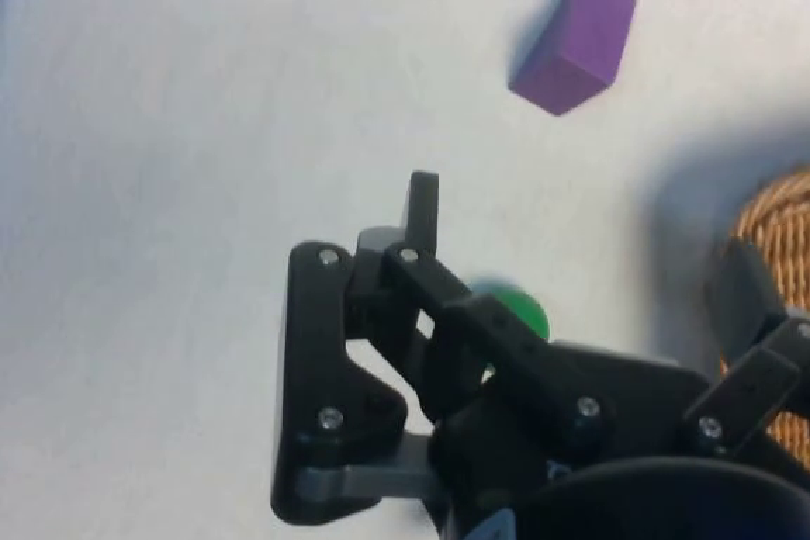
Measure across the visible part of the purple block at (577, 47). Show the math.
Actual size ≈ 3.4 cm
Endpoints: (546, 28), (617, 72)
Size in pixels = √((617 - 546)² + (72 - 28)²) = 84 px
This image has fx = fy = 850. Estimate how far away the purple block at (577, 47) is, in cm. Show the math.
Distance = focal length · actual size / size in pixels = 850 · 3.4 / 84 = 34.4 cm
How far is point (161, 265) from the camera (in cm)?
40.1
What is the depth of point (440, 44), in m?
0.354
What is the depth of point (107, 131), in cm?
35.9
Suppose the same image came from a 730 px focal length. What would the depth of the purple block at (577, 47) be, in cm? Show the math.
Distance = focal length · actual size / size in pixels = 730 · 3.4 / 84 = 29.5 cm
